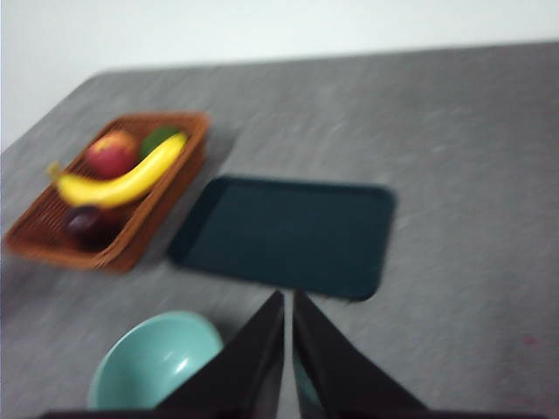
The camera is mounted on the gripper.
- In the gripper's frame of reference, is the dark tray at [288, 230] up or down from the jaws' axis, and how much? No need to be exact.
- Move 13 cm down.
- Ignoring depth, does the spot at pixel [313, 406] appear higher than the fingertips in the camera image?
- No.
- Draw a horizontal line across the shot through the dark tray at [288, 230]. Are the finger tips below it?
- Yes.
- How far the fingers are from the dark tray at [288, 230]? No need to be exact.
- I'd put it at 36 cm.
